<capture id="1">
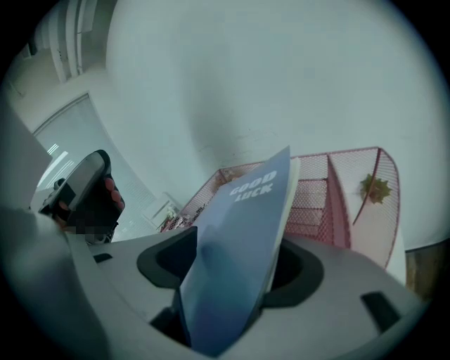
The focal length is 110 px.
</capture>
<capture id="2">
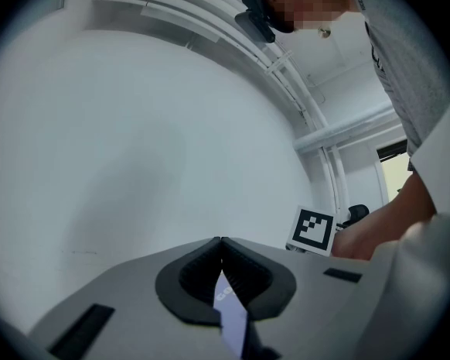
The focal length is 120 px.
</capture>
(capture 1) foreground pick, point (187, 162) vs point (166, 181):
Point (187, 162).
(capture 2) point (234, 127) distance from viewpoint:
0.70 meters.
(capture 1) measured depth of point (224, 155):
0.42 meters.
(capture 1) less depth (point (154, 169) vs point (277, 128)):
Point (277, 128).
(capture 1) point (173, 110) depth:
0.39 meters.
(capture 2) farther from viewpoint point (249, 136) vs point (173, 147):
Point (249, 136).
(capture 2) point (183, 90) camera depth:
0.52 meters.
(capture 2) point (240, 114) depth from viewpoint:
0.78 meters.
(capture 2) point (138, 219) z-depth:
0.30 meters.
